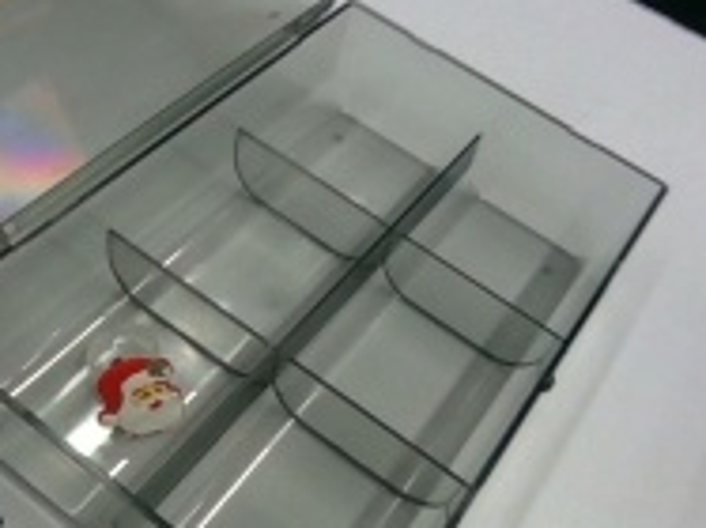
> Can you measure the small Santa charm at pixel (137, 394) to the spot at pixel (54, 465) in cm? Answer in a sentence.
The segment joining the small Santa charm at pixel (137, 394) and the spot at pixel (54, 465) has a length of 3.6cm.
> depth of the small Santa charm at pixel (137, 394)
(in cm) Answer in a sentence.
In this image, the depth of the small Santa charm at pixel (137, 394) is roughly 20.8cm.
> Let me know whether the spot at pixel (277, 299) is farther from the camera than 59cm.
No
> Judging from the image, how far is the spot at pixel (485, 420) from the spot at pixel (281, 167) in cm? Answer in a sentence.
The distance separating the spot at pixel (485, 420) and the spot at pixel (281, 167) is roughly 10.0cm.
> Of the spot at pixel (32, 1) and the spot at pixel (704, 446), is the latter farther from the camera?
No
